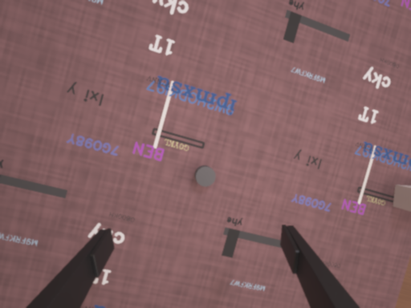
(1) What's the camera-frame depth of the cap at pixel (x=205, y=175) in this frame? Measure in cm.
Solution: approx. 21.5 cm
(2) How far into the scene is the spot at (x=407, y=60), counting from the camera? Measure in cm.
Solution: approx. 25.1 cm
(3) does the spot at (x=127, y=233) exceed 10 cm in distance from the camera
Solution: yep
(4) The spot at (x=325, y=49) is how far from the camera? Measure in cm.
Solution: approx. 23.8 cm
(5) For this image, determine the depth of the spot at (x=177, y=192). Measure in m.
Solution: approx. 0.225 m
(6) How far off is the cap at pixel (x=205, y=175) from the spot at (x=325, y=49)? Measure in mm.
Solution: approx. 177 mm
